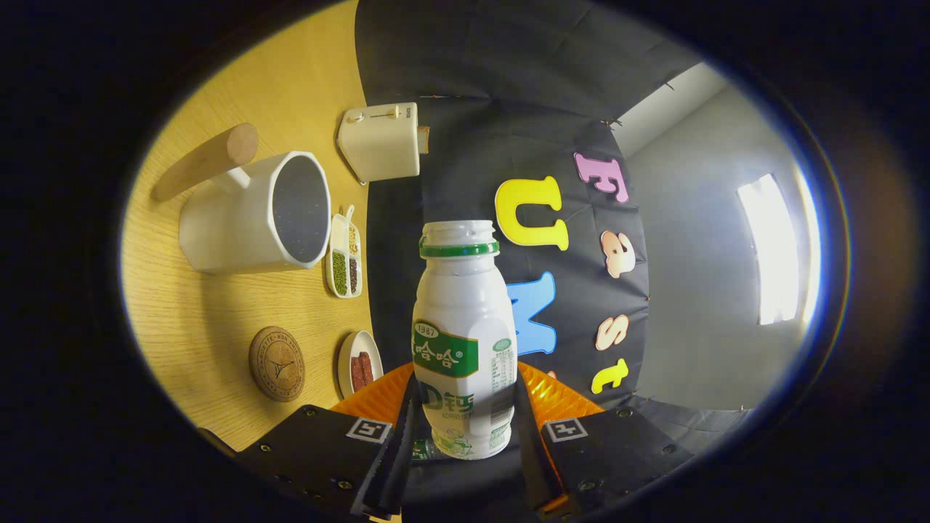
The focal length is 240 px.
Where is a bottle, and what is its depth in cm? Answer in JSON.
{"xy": [463, 340], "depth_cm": 9.3}
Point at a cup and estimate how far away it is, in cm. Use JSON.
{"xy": [272, 240], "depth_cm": 8.9}
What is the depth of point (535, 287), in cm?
89.0
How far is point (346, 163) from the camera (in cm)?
59.1
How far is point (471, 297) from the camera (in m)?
0.097
